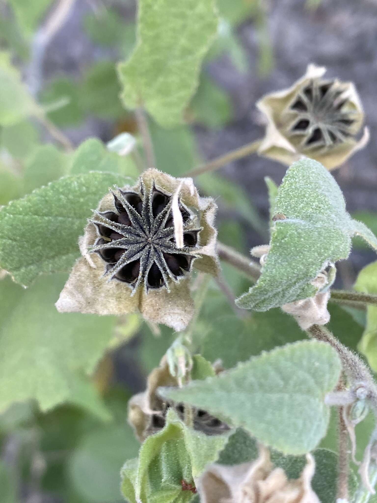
| camera depth of the seed pod cluster located at (158, 408) | 10.9 centimeters. |
| the star-shaped fruit center located at (144, 239) width, estimated | 1.4 centimeters. |
| the star-shaped seed pod located at (143, 252) width across | 2.1 centimeters. |
| more remote of the star-shaped seed pod located at (143, 252) and the hairy stem located at (226, 159) | The hairy stem. |
